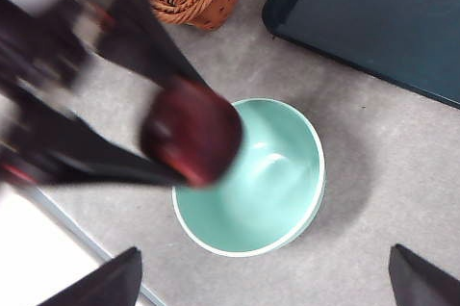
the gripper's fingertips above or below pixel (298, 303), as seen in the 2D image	above
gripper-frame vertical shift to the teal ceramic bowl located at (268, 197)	down 3.6 inches
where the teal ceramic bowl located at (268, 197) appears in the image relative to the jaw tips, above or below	above
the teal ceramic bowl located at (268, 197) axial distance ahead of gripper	8.7 inches
